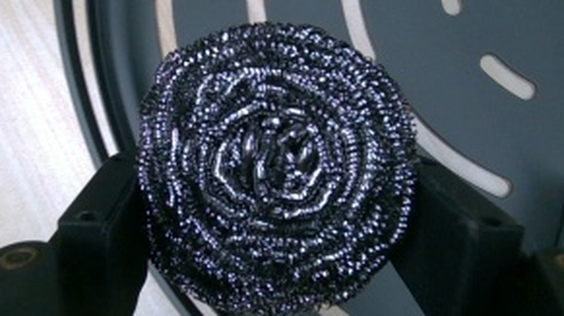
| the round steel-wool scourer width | 4.6 centimetres |
